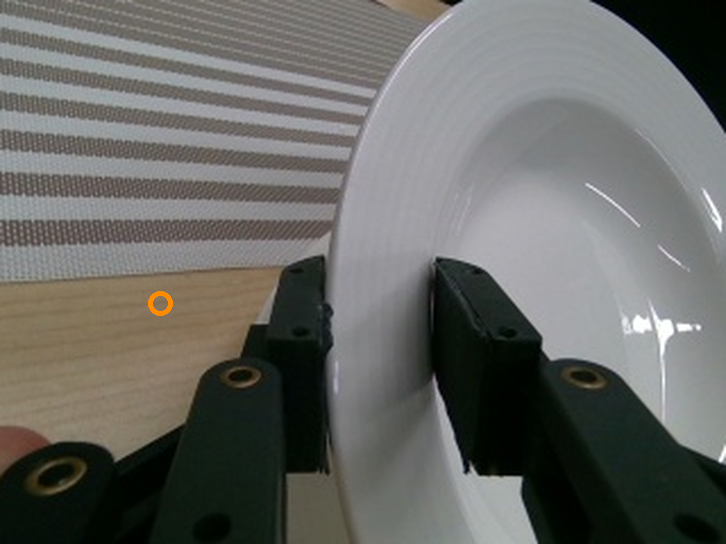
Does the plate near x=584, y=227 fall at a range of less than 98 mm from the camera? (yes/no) No
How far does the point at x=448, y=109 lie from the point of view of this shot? 106 mm from the camera.
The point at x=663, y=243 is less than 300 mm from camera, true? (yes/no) Yes
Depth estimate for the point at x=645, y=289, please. It's 190 mm away.
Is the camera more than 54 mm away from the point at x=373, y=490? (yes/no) Yes
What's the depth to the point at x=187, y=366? Roughly 165 mm from the viewpoint.
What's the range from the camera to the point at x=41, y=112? Roughly 194 mm.
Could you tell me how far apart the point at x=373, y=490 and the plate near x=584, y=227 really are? 134 mm or so.
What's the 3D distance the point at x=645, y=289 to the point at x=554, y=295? ~46 mm
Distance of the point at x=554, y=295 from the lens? 170 mm.
